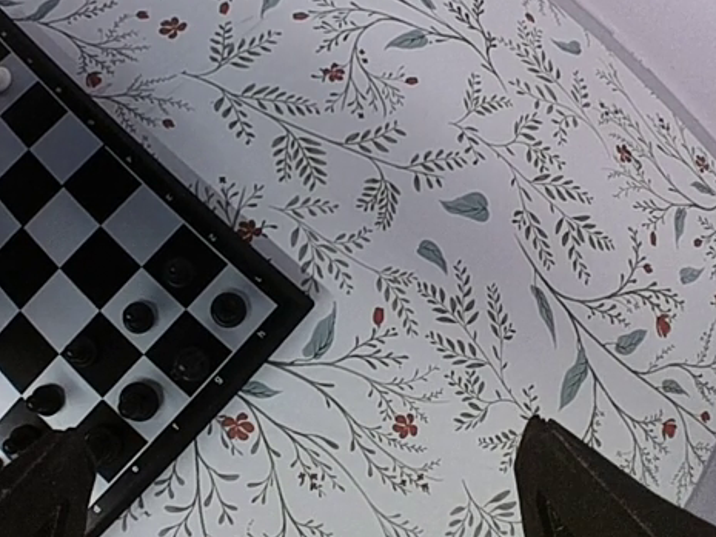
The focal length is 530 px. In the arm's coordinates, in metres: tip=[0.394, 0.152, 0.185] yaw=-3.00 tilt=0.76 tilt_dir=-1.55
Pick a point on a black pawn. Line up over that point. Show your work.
Black pawn: at (48, 397)
Going straight down, the gripper lands at: (263, 397)
Gap right in the picture ≈ -0.108 m
Gap up in the picture ≈ -0.003 m
Picture right, in the arm's axes = (cos(yaw), sin(yaw)) = (cos(-3.00), sin(-3.00)) = (-0.990, -0.141)
Picture up, in the arm's axes = (-sin(yaw), cos(yaw)) = (0.141, -0.990)
Move = gap right × picture right + gap up × picture up = -0.108 × (-0.990, -0.141) + (-0.003) × (0.141, -0.990) = (0.106, 0.018) m
New position = tip + move = (0.394, 0.152) + (0.106, 0.018) = (0.500, 0.170) m
Distance to move = √(0.106² + 0.018²) = 0.108 m
Lined up to begin with (within 0.02 m)? 0.108 ≥ 0.02, so no
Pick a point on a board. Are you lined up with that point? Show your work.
Board: at (51, 223)
Going straight down, the gripper lands at: (263, 397)
Gap right in the picture ≈ -0.114 m
Gap up in the picture ≈ 0.088 m
Picture right, in the arm's axes = (cos(yaw), sin(yaw)) = (cos(-3.00), sin(-3.00)) = (-0.990, -0.141)
Picture up, in the arm's axes = (-sin(yaw), cos(yaw)) = (0.141, -0.990)
Move = gap right × picture right + gap up × picture up = -0.114 × (-0.990, -0.141) + 0.088 × (0.141, -0.990) = (0.125, -0.071) m
New position = tip + move = (0.394, 0.152) + (0.125, -0.071) = (0.519, 0.081) m
Distance to move = √(0.125² + (-0.071)²) = 0.144 m
Lined up (within 0.02 m)? 0.144 ≥ 0.02, so no
